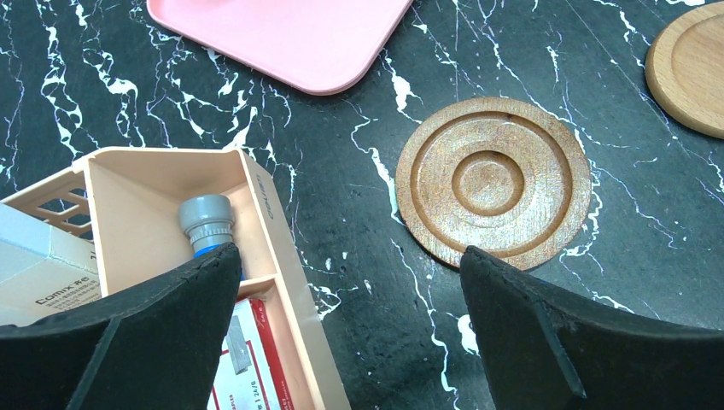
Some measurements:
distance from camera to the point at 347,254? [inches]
The point at 347,254 sits about 9.1 inches away.
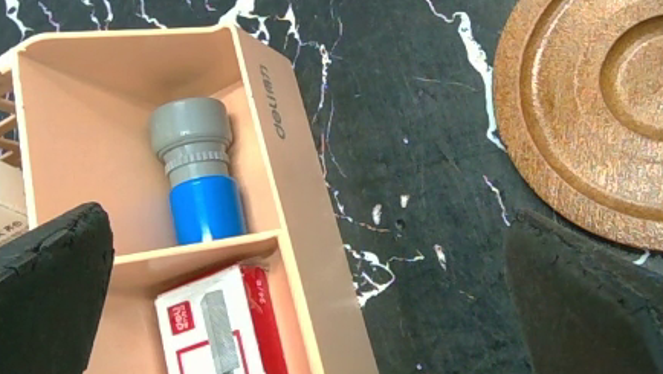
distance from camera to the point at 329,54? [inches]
The point at 329,54 sits about 10.6 inches away.
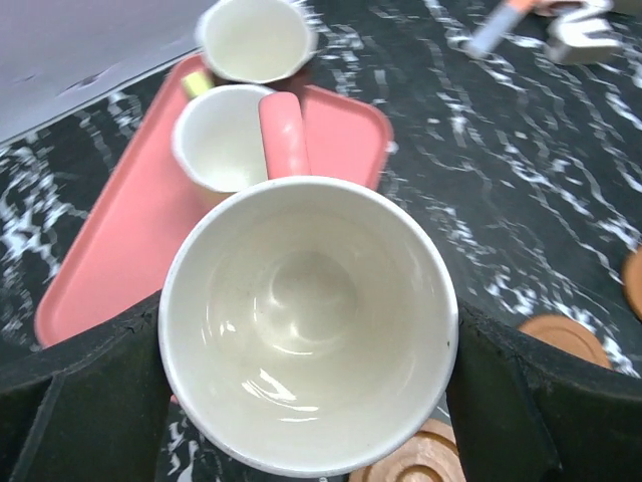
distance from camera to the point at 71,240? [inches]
The point at 71,240 sits about 14.5 inches away.
